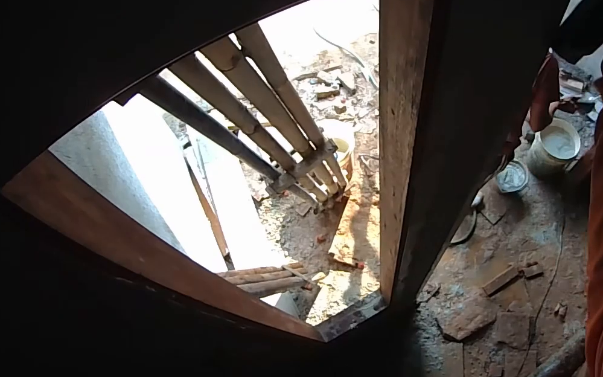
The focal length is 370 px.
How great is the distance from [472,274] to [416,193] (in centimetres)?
184.2

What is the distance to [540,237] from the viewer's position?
2057mm

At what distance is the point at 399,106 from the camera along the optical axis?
1.286 ft

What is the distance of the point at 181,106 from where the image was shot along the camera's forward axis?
67.6 centimetres

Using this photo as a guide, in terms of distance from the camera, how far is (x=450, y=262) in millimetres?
2129

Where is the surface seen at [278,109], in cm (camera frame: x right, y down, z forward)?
(-6.5, -20.3, 95.1)

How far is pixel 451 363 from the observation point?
1.87 m

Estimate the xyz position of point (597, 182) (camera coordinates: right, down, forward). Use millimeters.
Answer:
(264, -4, 257)

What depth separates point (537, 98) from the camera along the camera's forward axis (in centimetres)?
116.2

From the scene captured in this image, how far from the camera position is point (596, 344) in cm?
21.2

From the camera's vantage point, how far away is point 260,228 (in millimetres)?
2455

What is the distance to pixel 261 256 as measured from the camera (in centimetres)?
236.7

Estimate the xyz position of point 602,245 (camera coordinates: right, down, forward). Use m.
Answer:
(0.252, 0.052, 0.238)
